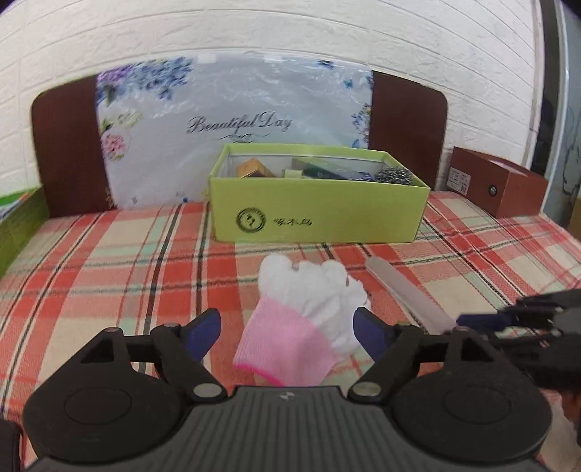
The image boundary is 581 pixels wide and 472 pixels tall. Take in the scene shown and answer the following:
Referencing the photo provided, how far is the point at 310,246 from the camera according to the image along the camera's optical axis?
343mm

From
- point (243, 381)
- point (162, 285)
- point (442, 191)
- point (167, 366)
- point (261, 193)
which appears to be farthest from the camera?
point (442, 191)

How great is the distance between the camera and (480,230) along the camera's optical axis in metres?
0.411

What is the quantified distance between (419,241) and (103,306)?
42.0cm

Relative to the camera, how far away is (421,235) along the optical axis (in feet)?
1.264

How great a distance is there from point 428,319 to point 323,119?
36.9 cm

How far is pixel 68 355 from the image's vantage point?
0.172 meters

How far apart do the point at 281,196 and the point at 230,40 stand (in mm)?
302

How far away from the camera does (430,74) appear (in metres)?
0.445

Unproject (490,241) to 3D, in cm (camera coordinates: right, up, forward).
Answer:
(36.5, 0.7, 38.3)

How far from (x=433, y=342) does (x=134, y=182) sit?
48.5 centimetres

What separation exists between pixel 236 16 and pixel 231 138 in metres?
0.228

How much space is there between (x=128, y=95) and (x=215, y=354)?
16.09 inches

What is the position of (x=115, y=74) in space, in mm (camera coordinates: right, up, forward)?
(-282, 283, 310)

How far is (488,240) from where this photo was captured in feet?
1.264

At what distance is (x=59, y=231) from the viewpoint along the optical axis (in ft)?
1.131

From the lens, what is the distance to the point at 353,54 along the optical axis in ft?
1.320

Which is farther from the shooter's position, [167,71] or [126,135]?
[126,135]

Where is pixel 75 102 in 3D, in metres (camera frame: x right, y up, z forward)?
(-0.363, 0.246, 0.306)

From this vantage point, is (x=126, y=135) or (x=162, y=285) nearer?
(x=162, y=285)

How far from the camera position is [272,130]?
43.0 cm

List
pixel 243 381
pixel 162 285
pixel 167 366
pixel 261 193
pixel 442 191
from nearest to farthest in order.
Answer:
pixel 167 366, pixel 243 381, pixel 162 285, pixel 261 193, pixel 442 191

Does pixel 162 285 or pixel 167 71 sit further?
pixel 167 71
